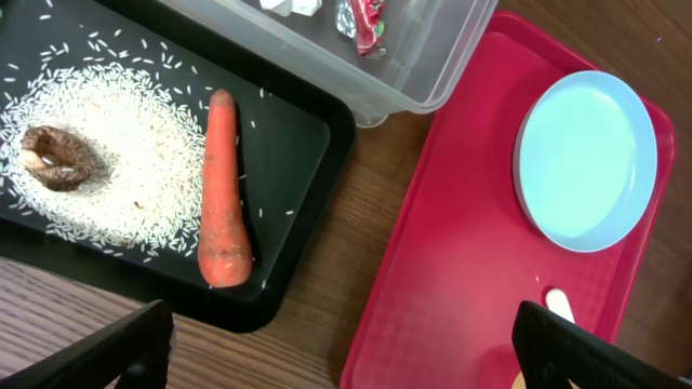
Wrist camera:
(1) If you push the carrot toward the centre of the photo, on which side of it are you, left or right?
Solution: Left.
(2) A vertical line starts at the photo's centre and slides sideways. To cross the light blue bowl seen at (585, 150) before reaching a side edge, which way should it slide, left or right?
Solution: Right.
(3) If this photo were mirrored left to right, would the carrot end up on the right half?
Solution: Yes.
